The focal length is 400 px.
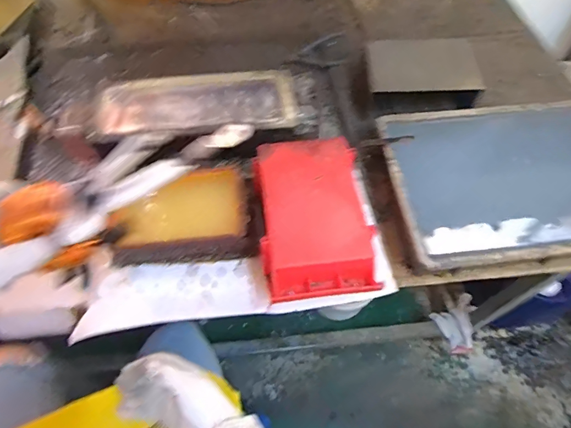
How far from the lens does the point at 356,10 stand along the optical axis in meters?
1.031

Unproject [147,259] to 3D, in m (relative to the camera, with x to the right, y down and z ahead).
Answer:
(-0.209, 0.070, 0.605)

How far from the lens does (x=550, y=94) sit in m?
0.869

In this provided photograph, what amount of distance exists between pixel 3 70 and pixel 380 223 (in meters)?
0.833

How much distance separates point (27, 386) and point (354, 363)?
0.966m

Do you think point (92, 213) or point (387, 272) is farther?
point (387, 272)

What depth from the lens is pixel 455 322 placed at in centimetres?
124.1

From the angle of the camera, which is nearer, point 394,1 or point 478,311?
point 394,1

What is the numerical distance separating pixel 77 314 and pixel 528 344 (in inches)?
56.19

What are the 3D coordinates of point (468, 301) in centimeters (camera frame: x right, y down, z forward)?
(58.2, 27.8, 126.2)

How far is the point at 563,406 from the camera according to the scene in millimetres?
1290

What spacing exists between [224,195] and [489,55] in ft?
2.389

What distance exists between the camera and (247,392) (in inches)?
50.85

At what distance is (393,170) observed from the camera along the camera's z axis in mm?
657

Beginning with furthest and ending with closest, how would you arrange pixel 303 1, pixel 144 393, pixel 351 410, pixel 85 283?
pixel 351 410 > pixel 303 1 > pixel 85 283 > pixel 144 393

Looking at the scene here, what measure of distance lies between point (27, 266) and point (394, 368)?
1224 mm

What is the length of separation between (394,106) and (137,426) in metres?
0.692

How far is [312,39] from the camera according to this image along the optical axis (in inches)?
35.02

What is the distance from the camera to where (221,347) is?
1.186 m

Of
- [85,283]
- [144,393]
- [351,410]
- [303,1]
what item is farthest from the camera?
[351,410]

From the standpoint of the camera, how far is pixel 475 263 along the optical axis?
1.892 ft

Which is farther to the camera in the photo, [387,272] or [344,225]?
[387,272]

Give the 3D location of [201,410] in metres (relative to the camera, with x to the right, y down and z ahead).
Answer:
(-0.099, 0.231, 0.469)
